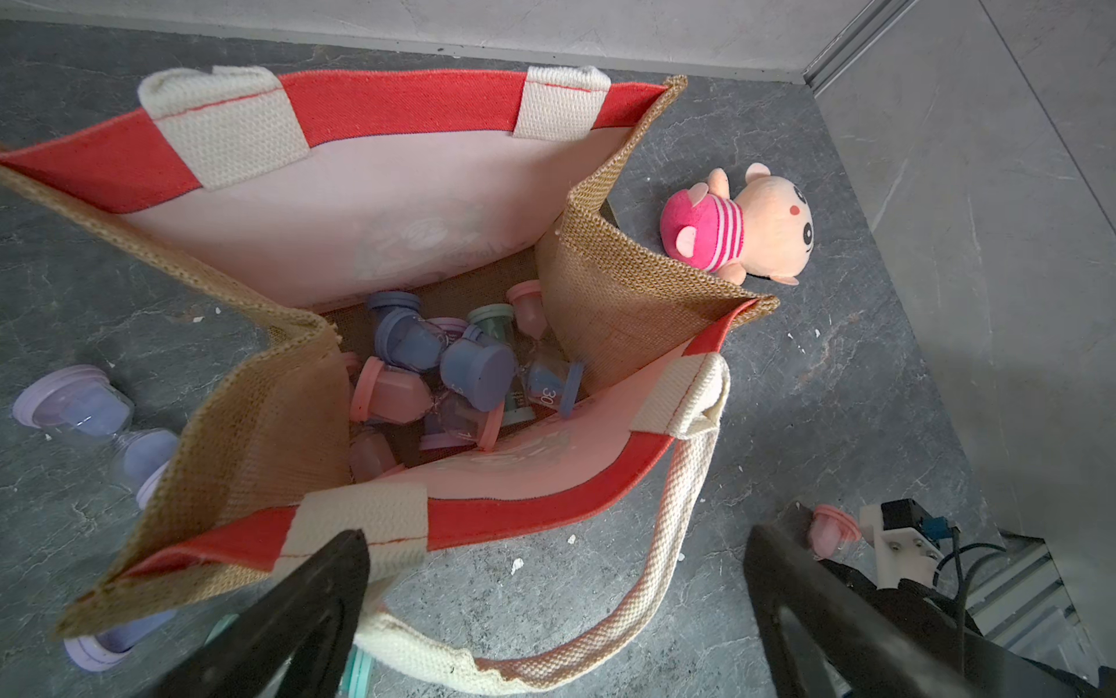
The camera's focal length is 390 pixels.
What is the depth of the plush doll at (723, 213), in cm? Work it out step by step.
Real size ≈ 16.5 cm
Edge pixels: (675, 194), (811, 249)
Size in pixels = √((811 − 675)² + (249 − 194)²) = 147 px
Depth = focal length × real size / size in pixels = 390 × 16.5 / 147 = 43.8 cm
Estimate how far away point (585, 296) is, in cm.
22.8
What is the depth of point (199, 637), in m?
0.27
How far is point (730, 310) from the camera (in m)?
0.18
